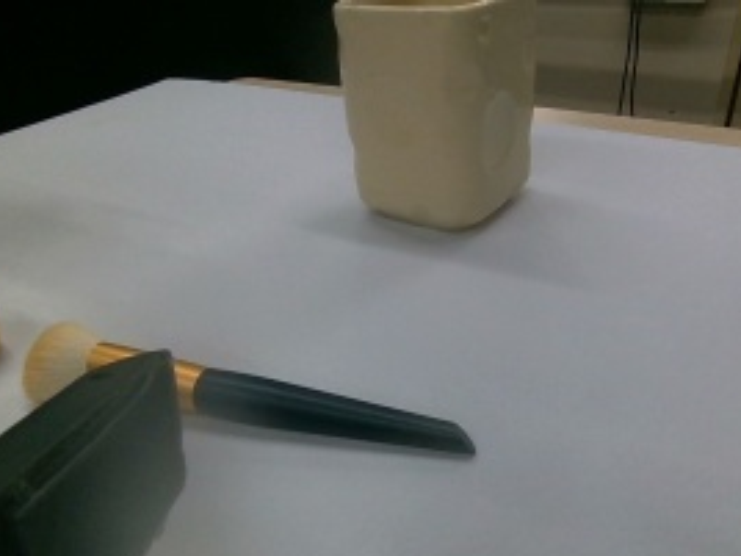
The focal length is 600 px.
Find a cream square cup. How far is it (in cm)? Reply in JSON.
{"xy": [435, 53], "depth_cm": 26.2}
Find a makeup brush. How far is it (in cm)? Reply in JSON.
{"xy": [236, 396], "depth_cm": 20.8}
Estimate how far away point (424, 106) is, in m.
0.280
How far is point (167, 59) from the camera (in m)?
1.219
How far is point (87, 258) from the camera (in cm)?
32.8
